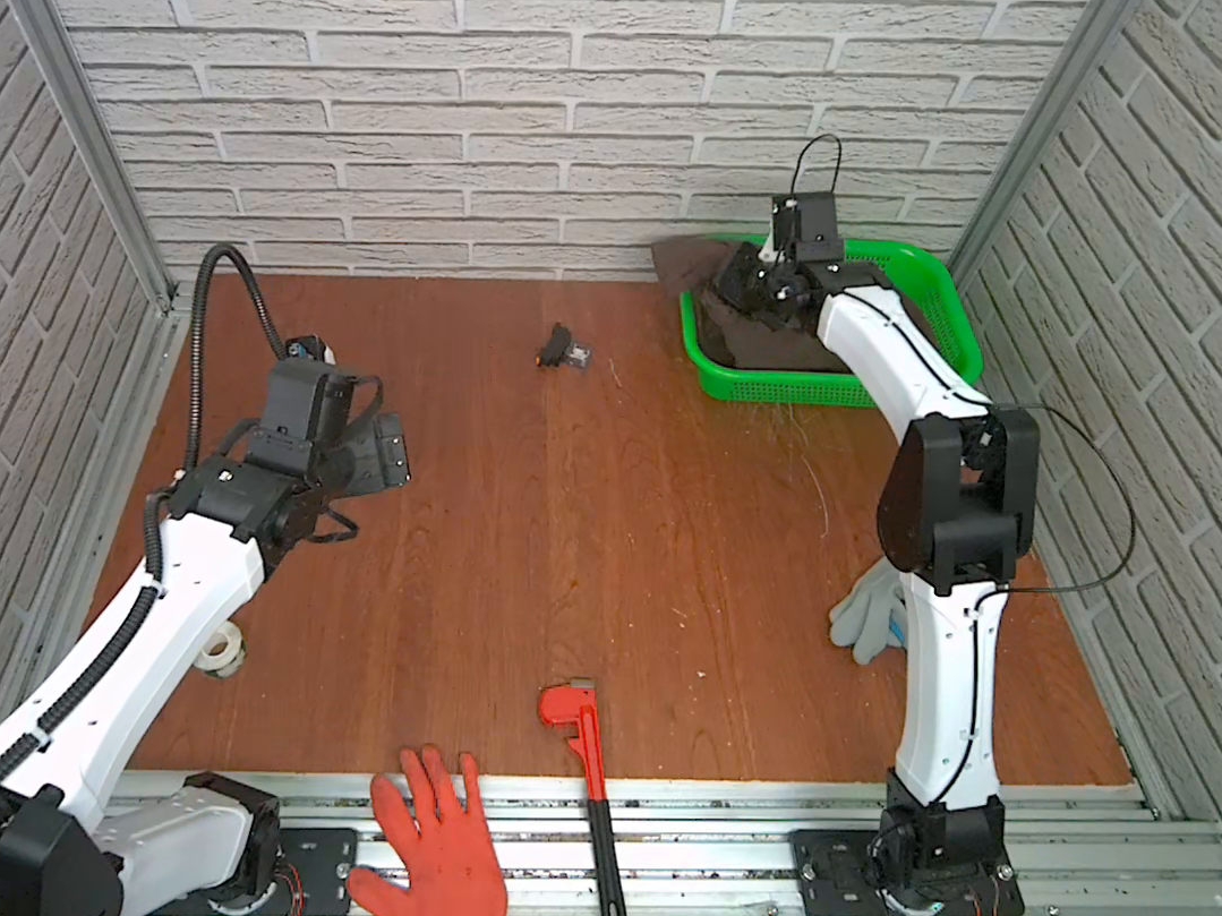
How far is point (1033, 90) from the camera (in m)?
1.035
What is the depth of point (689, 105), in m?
1.056
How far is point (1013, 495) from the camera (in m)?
0.608
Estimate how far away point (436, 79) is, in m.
1.020
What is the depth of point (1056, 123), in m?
1.026
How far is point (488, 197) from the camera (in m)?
1.162
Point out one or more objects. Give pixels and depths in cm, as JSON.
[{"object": "small black metal object", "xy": [560, 350], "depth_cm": 114.7}]
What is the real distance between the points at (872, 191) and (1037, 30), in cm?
26.8
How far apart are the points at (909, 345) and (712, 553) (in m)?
0.389
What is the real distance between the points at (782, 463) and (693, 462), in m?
0.115
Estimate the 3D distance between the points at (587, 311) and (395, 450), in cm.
53.7
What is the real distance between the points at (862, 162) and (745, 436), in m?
0.411
